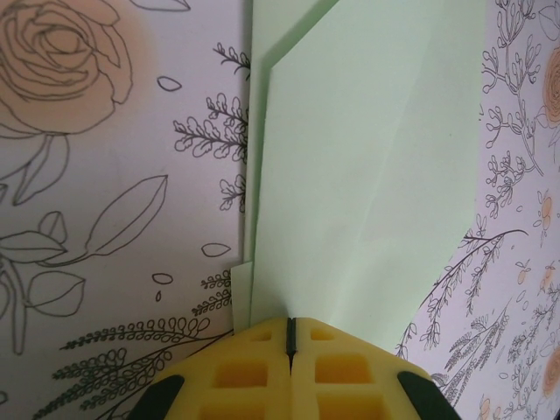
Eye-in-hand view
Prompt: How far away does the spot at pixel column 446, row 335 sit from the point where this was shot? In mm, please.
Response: 148 mm

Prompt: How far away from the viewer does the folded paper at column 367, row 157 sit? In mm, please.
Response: 99 mm

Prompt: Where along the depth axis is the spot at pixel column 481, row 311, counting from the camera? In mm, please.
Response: 164 mm

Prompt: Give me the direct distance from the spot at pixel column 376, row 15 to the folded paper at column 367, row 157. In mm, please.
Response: 39 mm

